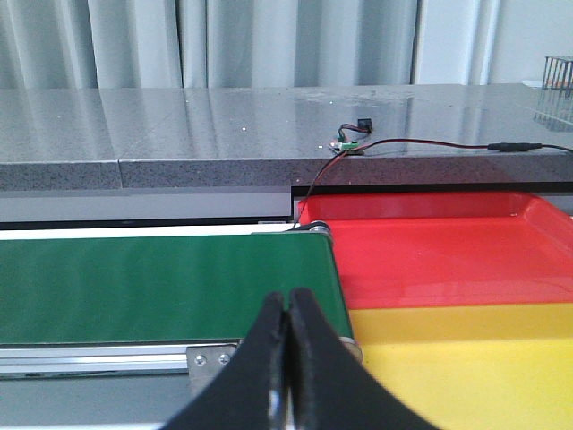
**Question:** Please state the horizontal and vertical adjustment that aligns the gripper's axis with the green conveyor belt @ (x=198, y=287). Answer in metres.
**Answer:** left 0.072 m, down 0.113 m

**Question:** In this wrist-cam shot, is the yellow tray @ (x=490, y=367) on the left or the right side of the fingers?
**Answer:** right

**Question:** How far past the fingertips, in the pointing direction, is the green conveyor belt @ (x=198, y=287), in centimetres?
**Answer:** 20.6 cm

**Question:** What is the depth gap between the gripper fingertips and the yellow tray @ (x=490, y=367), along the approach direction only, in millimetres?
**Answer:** 193 mm

